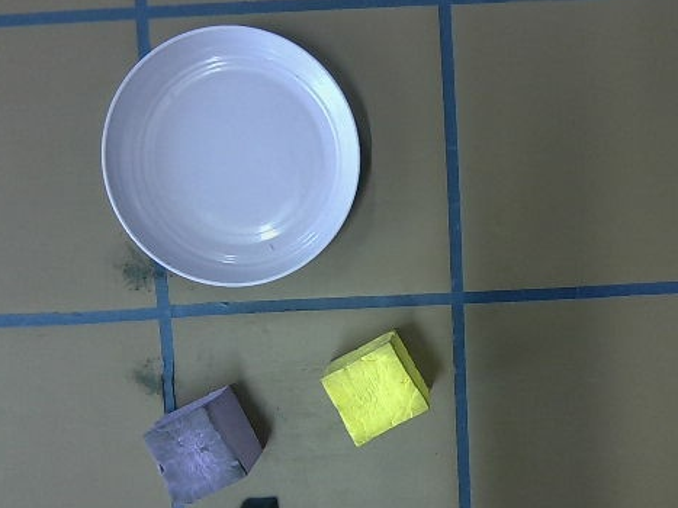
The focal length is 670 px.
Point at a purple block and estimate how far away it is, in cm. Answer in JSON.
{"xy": [202, 443], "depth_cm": 49.8}
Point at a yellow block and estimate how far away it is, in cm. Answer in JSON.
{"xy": [376, 386], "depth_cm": 49.5}
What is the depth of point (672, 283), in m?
0.548
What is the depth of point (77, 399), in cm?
55.5
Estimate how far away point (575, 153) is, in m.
0.540
